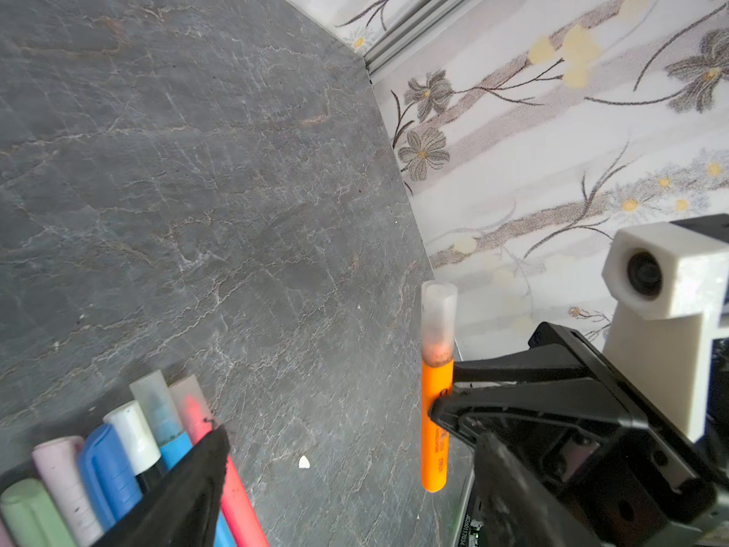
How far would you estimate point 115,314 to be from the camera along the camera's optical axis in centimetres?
16.1

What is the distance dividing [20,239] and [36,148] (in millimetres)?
48

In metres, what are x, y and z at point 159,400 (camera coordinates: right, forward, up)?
(-0.112, 0.160, -0.065)

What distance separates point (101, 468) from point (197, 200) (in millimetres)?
159

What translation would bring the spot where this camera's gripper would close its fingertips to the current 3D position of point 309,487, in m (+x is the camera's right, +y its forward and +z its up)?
(-0.038, 0.142, -0.107)

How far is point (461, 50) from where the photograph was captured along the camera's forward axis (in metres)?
0.581

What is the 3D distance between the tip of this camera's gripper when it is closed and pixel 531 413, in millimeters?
85

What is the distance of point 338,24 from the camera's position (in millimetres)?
538

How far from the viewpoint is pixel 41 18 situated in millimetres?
165

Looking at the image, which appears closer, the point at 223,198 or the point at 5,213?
the point at 5,213

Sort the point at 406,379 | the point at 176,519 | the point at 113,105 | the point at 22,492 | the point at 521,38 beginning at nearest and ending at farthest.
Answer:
the point at 176,519 < the point at 22,492 < the point at 113,105 < the point at 406,379 < the point at 521,38

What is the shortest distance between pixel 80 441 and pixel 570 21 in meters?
0.741

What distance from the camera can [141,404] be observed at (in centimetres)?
16.2

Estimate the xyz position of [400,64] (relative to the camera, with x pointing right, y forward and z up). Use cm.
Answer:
(7.3, 63.8, 40.7)

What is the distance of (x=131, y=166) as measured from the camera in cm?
18.7

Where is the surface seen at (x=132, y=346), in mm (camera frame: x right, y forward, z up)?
(-131, 165, -39)

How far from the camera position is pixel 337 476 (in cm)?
26.5

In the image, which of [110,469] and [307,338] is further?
[307,338]

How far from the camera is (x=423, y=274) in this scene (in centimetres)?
55.0

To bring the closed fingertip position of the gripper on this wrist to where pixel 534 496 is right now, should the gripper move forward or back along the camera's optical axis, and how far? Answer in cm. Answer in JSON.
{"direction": "back", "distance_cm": 2.4}

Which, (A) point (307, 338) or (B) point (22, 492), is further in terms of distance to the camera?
(A) point (307, 338)

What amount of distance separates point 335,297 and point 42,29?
0.272 m

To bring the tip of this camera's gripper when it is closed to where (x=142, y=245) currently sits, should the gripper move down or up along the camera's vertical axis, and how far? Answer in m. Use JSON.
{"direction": "up", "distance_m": 0.066}

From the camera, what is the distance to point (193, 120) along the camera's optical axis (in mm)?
234

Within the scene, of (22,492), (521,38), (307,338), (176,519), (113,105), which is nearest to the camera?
(176,519)

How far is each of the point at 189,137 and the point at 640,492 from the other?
1.040 ft

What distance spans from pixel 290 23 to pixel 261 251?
0.322m
